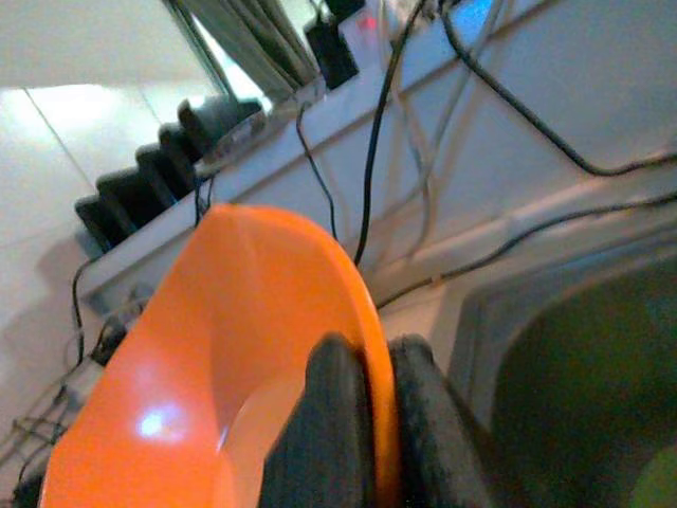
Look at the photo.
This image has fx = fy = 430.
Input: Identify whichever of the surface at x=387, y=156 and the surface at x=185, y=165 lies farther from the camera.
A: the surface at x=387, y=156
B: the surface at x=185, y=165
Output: B
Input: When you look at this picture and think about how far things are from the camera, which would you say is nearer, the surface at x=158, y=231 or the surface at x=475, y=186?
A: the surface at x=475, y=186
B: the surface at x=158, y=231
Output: A
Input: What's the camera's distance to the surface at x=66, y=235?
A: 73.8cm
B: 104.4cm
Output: A
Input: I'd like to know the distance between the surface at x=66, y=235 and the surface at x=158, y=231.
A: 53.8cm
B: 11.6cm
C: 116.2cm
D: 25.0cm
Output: D
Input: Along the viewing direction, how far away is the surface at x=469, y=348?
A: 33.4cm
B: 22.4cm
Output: A
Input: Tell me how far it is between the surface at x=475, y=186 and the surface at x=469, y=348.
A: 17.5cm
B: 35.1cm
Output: A
